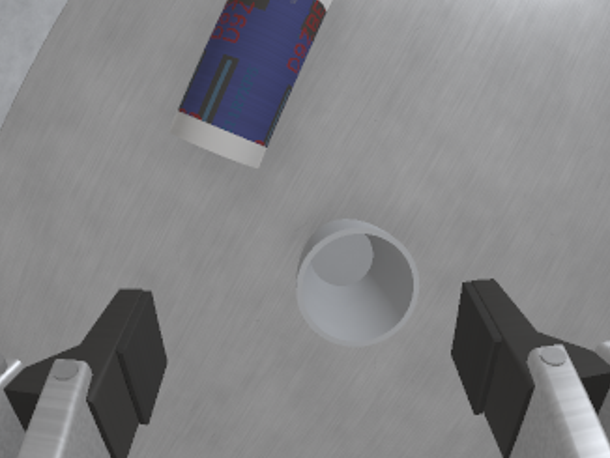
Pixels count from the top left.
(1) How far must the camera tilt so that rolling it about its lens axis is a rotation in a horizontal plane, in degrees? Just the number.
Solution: 9
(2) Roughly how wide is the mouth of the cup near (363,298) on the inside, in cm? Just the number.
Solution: 6.3
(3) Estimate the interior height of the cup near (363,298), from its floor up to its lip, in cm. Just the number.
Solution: 9.3
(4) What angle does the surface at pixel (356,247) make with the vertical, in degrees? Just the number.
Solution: 90
